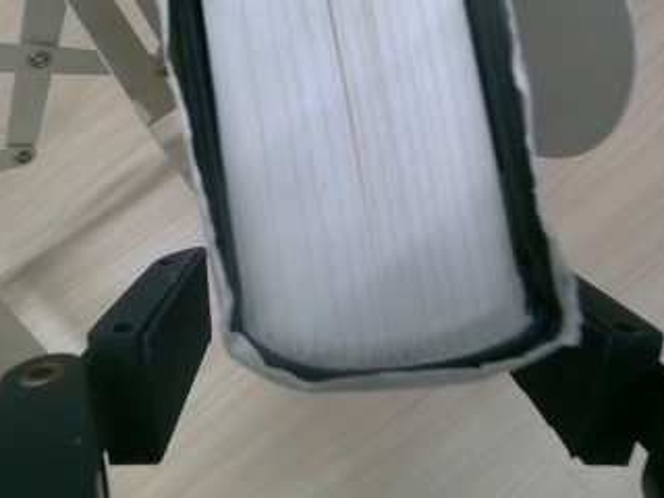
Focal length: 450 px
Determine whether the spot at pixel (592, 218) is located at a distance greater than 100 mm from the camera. yep
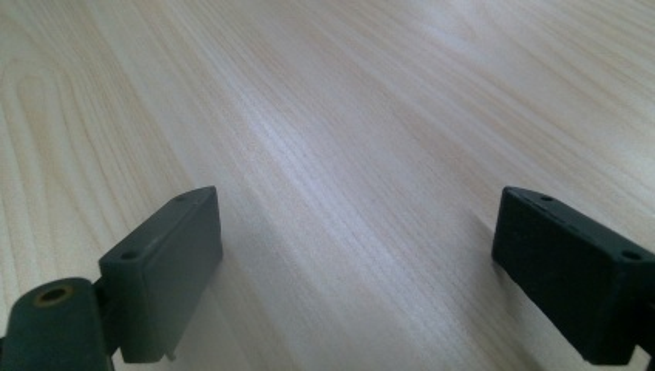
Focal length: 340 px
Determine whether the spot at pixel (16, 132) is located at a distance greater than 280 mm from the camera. nope
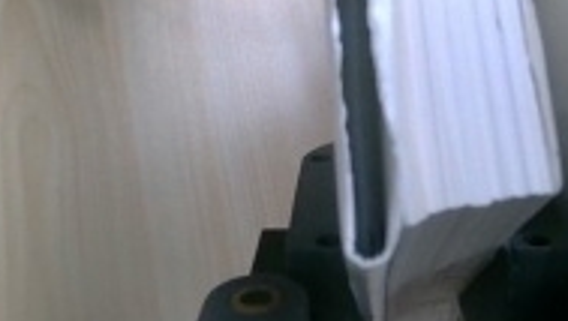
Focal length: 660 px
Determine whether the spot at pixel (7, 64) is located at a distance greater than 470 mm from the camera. nope
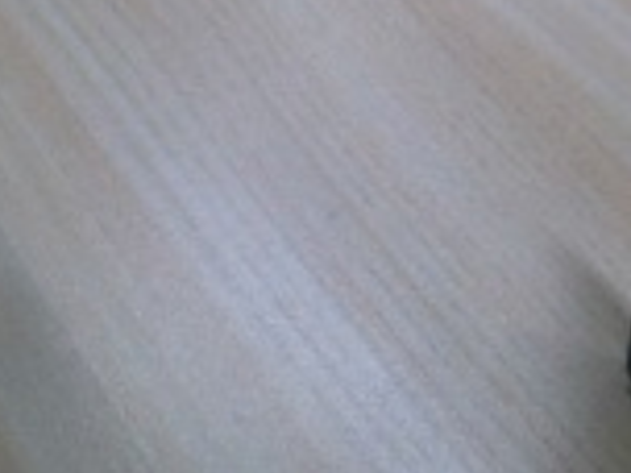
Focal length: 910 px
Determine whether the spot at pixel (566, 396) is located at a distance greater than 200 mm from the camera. nope
